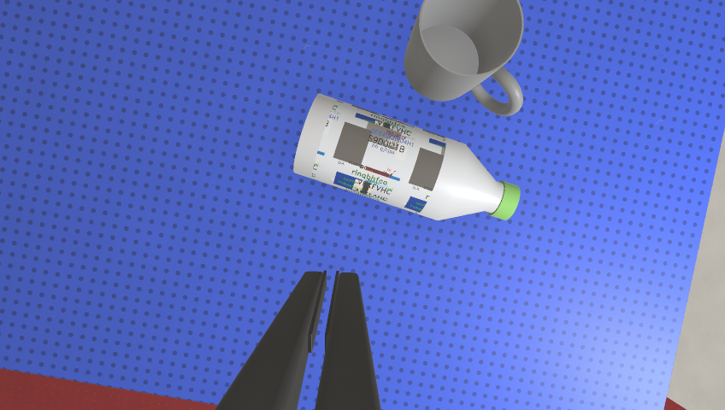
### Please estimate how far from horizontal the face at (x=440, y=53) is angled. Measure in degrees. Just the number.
0

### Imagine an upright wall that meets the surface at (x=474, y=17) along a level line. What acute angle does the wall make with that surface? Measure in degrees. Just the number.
2

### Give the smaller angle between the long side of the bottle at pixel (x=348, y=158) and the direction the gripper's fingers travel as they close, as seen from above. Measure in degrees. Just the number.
17

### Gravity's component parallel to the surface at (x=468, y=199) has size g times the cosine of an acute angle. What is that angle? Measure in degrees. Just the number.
53

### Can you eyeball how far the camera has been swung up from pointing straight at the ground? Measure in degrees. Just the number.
3

